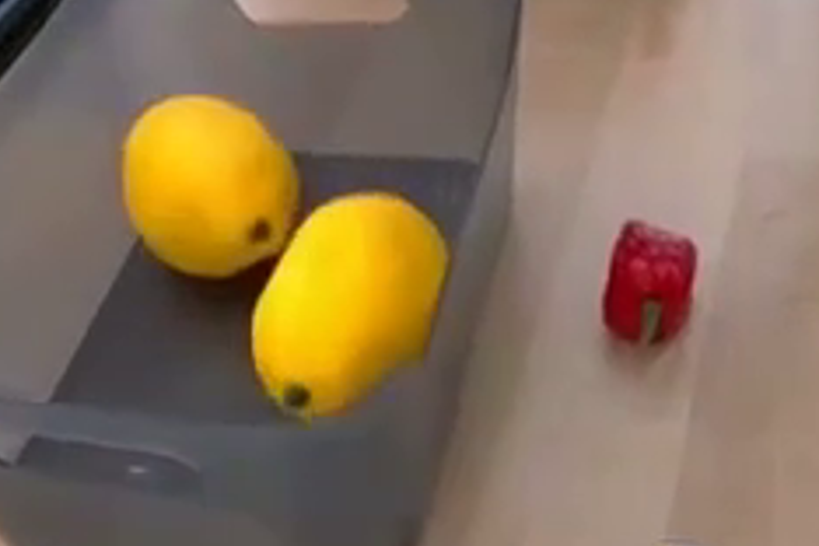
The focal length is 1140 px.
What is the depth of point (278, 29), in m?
0.372
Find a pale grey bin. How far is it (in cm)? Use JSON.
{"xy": [50, 358], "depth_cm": 35.2}
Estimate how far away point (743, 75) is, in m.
0.390
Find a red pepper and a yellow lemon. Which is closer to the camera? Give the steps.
Red pepper: pixel (656, 257), depth ≈ 30.6 cm
Yellow lemon: pixel (211, 187), depth ≈ 33.7 cm
Depths: 30.6 < 33.7
Closer to the camera: red pepper
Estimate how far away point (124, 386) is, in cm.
35.1
